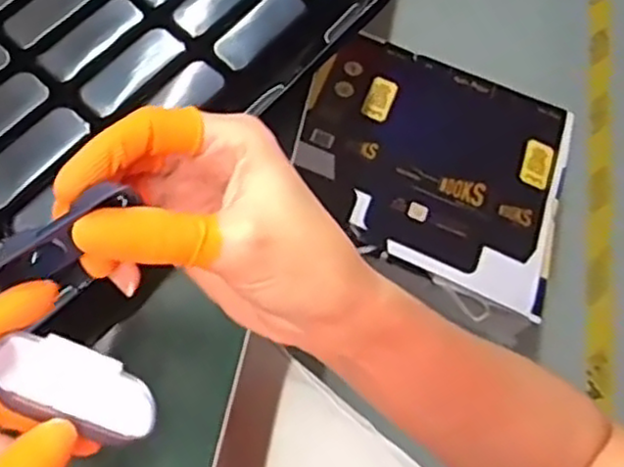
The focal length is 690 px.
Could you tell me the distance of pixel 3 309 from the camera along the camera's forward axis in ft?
0.73

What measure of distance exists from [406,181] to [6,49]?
30.72 inches

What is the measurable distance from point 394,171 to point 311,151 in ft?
0.41

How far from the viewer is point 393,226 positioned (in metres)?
1.04

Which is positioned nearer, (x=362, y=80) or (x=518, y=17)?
(x=362, y=80)

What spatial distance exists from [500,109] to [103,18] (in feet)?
2.93

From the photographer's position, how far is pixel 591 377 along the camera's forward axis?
1.24m

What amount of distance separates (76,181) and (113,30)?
16.1 centimetres

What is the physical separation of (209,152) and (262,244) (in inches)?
1.62

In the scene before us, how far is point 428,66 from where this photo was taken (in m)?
1.16

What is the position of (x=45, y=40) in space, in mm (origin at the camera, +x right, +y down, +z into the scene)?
(-144, -104, 348)

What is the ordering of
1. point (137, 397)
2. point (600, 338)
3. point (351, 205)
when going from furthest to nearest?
point (600, 338) → point (351, 205) → point (137, 397)

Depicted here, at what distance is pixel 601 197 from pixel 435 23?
0.72m

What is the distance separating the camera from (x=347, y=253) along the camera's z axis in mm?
276

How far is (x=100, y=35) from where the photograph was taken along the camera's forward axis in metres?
0.36

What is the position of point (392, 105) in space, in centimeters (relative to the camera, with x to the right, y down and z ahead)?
(12.2, -20.5, 110.8)

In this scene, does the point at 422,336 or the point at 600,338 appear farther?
the point at 600,338

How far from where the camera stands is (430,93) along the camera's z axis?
1.13m

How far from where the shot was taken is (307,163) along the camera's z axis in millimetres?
1032

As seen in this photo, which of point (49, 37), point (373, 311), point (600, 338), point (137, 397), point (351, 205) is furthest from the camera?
point (600, 338)

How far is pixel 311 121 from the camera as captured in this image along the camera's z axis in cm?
108.0

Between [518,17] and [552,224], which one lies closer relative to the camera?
[552,224]

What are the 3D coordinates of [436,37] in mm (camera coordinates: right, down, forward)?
(326, -529, 1878)
